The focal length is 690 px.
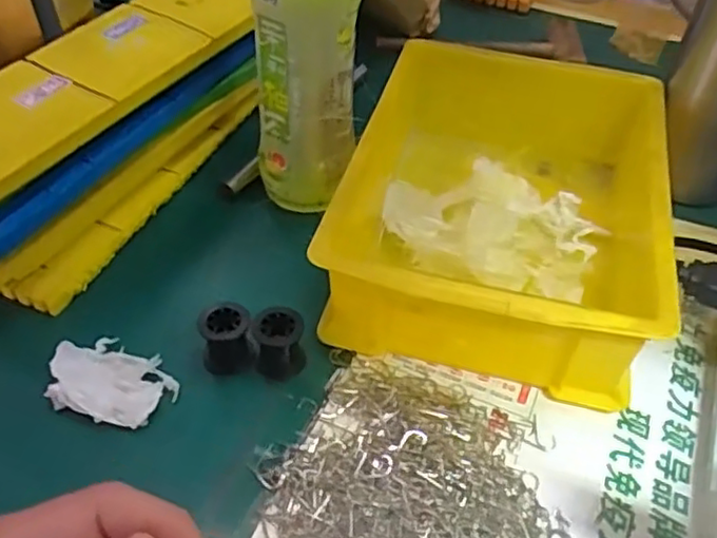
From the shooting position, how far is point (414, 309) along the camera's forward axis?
0.360m

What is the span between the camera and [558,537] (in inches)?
12.62

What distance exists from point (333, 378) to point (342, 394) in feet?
0.039

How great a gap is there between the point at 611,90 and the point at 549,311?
22.4 centimetres

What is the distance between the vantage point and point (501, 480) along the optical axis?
0.333 metres

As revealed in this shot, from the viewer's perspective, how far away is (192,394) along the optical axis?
370 millimetres

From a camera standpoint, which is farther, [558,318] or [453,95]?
[453,95]

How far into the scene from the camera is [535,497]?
33.0 centimetres

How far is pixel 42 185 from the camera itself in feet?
1.242

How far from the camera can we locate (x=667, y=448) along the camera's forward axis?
1.164ft

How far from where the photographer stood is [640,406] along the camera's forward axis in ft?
1.220

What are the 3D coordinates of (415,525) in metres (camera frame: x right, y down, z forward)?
(0.026, 0.116, 0.313)

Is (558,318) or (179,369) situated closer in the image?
(558,318)

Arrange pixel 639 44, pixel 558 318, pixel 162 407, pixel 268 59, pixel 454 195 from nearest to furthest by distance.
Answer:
pixel 558 318
pixel 162 407
pixel 268 59
pixel 454 195
pixel 639 44

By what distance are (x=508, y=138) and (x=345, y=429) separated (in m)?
0.264

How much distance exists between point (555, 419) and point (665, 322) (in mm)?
82

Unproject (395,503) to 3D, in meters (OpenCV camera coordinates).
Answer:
(0.017, 0.108, 0.319)

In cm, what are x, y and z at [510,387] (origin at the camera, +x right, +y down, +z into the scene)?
(8.3, 6.5, 37.8)

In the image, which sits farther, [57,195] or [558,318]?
[57,195]

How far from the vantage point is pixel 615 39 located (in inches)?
26.49

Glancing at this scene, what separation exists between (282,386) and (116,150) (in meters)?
0.178

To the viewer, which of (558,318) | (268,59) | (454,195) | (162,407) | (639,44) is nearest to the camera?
(558,318)

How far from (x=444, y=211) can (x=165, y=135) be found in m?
0.192
